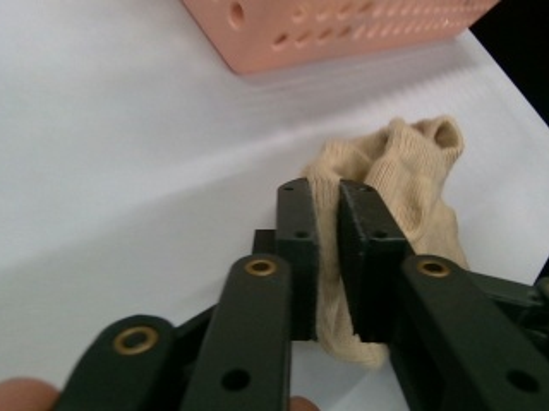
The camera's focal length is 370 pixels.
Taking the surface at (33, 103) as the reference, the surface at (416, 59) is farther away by 15.2 cm.
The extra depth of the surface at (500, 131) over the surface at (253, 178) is 14.1 cm.
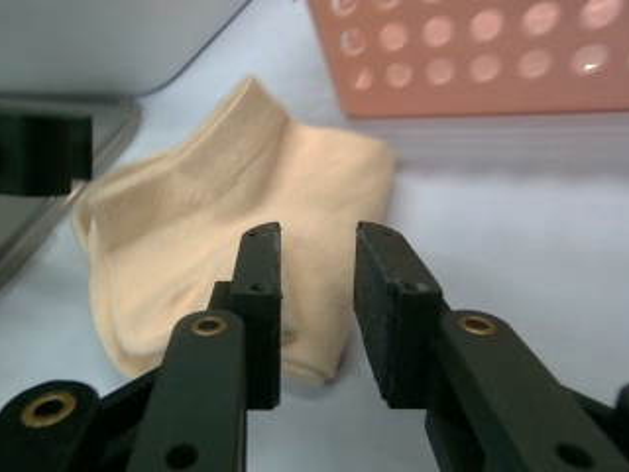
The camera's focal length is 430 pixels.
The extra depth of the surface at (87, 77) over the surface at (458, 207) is 11.6 cm.
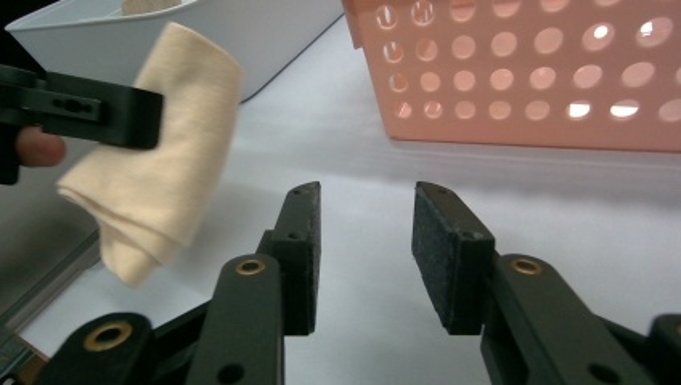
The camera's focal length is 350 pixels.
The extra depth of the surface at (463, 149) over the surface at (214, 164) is 2.6 cm.
